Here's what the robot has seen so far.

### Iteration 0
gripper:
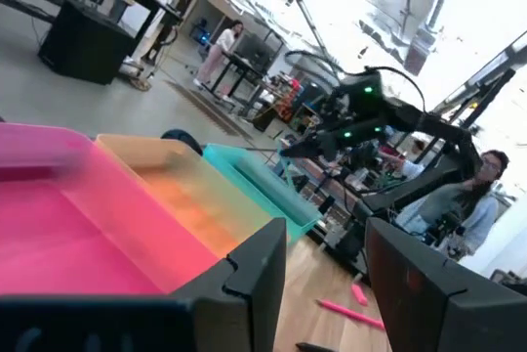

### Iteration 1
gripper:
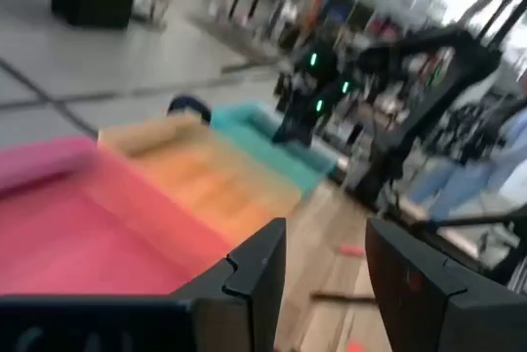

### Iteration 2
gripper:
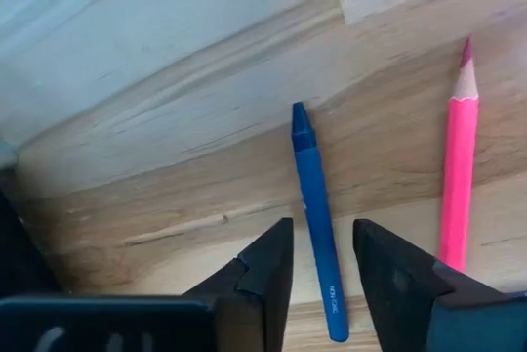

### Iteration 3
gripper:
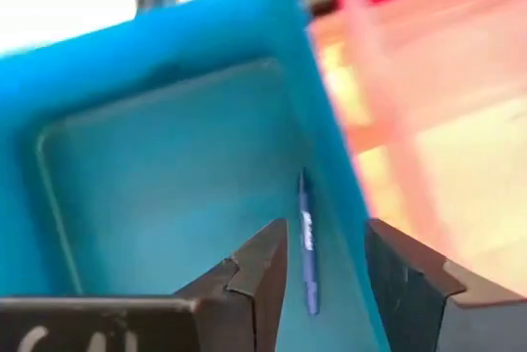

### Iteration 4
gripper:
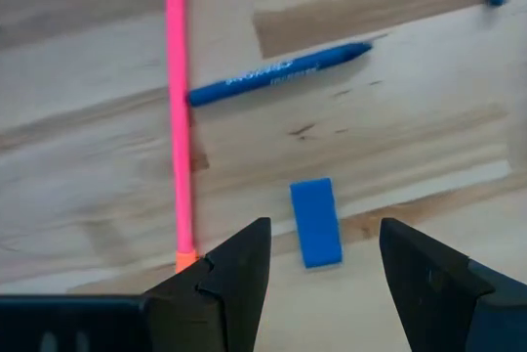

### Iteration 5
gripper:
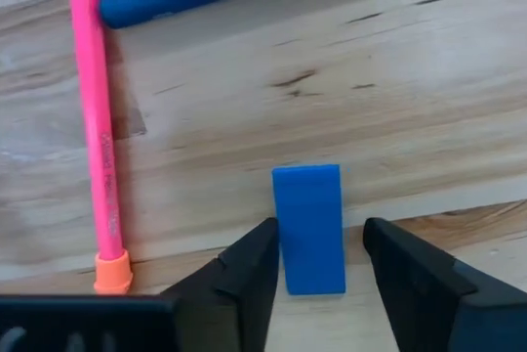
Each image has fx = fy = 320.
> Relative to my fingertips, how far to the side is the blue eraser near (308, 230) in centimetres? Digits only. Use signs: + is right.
-0.8
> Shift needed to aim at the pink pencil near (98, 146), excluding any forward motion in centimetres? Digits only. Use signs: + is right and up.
(-7.0, +3.3)
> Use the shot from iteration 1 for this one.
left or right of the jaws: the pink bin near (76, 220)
left
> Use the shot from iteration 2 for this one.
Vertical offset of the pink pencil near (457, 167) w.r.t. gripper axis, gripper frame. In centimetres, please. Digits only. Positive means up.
+2.9
